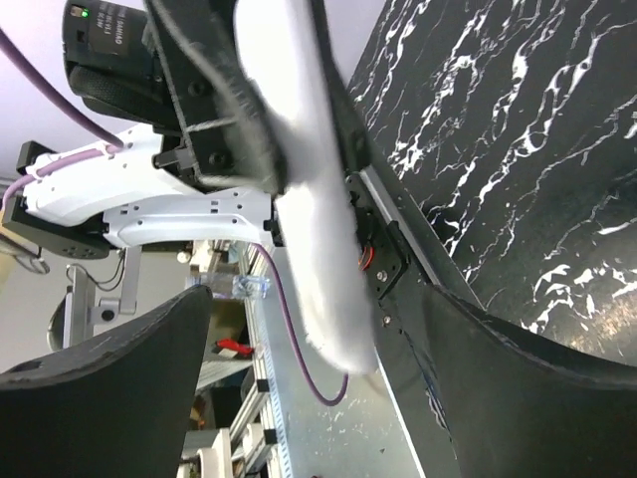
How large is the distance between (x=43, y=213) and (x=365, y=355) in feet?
1.243

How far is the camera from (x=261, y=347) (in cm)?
90.3

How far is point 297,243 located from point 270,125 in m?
0.041

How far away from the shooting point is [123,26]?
8.54 inches

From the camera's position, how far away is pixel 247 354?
0.955 meters

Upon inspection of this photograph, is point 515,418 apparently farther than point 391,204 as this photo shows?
No

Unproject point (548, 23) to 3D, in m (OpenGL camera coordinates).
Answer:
(0.197, 0.191, -0.336)

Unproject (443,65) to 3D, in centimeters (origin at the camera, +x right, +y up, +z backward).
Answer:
(14.2, 20.8, -45.3)

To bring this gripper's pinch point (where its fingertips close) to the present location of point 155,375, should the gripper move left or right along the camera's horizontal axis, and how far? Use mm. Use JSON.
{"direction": "left", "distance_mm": 40}

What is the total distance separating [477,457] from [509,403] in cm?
2.6

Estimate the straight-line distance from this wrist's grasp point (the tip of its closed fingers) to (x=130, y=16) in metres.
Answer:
0.196

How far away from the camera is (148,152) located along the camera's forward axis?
322 millimetres

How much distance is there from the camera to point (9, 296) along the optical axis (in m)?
2.131

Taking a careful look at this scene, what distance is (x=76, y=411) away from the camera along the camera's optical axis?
6.6 cm

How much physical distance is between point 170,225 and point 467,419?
0.410 metres

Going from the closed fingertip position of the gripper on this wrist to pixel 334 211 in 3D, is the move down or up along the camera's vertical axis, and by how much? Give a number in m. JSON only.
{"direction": "up", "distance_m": 0.030}

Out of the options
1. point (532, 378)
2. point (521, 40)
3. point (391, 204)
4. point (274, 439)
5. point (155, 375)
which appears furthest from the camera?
point (274, 439)

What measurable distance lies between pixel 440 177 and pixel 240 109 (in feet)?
1.169

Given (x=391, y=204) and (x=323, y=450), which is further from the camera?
(x=323, y=450)

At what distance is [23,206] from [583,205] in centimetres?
49.6

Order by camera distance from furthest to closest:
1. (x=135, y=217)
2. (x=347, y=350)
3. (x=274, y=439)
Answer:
(x=274, y=439)
(x=135, y=217)
(x=347, y=350)

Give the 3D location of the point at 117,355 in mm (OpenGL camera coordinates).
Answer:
(-44, -24, -82)

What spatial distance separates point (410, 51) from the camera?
1.687ft

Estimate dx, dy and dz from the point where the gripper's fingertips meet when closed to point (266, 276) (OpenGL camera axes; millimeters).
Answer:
(-132, -60, -784)

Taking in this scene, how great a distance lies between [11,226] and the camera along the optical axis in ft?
1.228

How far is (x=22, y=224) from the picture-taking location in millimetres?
372

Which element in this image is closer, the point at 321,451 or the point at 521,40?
the point at 521,40
